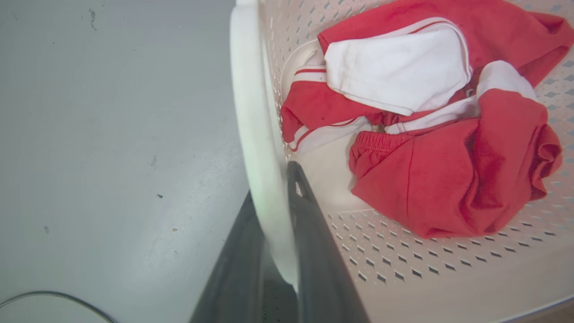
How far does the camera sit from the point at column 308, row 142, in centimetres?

about 25.1 cm

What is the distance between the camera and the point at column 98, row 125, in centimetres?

about 33.0 cm

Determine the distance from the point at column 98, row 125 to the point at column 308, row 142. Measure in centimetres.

about 32.8 cm

